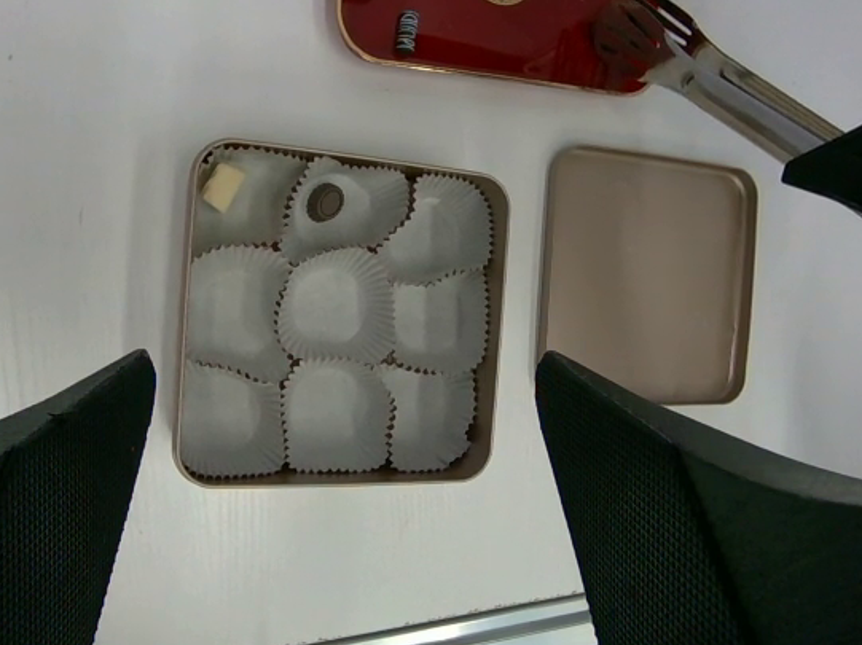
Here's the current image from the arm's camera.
How much farther forward along the tool axis is the empty paper cup at (338, 308) than the fingertips?
A) 0.04m B) 0.08m C) 0.16m
Answer: C) 0.16m
Along the line the hand is pointing, how far ahead of the fingertips does the dark brown chocolate at (623, 29) lie?
A) 0.67m B) 0.46m C) 0.97m D) 0.31m
Answer: D) 0.31m
can u tell if the dark brown chocolate at (623, 29) is left or right of gripper
A) left B) right
Answer: B) right
Straight-line distance, gripper fingertips to the tin at (343, 475)?
A) 0.38m B) 0.24m
Answer: B) 0.24m
